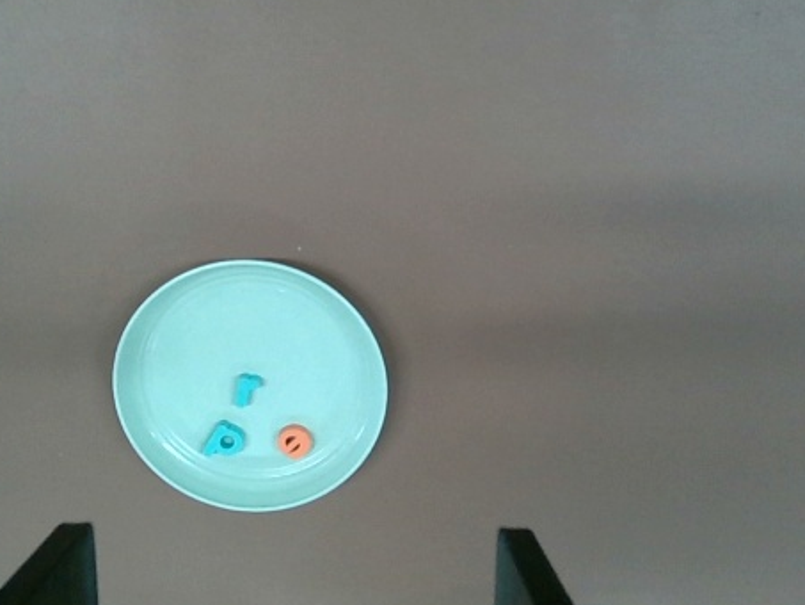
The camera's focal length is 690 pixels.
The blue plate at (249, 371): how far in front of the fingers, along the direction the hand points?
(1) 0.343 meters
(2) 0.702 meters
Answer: (1)
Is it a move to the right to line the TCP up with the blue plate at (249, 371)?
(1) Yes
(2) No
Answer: (2)
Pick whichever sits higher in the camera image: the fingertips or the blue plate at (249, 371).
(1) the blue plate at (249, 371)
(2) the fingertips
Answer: (1)
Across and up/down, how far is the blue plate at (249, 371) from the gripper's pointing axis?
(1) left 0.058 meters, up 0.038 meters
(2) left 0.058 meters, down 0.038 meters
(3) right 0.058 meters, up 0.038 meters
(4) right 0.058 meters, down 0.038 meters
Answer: (2)
